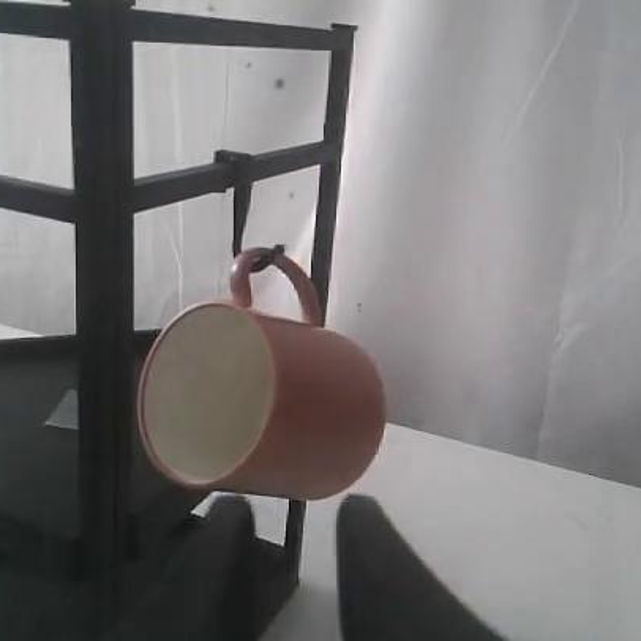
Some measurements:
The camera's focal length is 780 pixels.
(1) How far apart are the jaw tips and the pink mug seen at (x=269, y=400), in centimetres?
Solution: 20.2
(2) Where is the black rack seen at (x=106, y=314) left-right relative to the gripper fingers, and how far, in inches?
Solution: 2.5 left
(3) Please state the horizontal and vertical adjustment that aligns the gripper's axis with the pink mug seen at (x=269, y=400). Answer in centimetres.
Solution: 0.3 left and 6.1 down
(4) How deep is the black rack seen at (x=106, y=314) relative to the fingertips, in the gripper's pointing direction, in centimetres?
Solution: 17.9
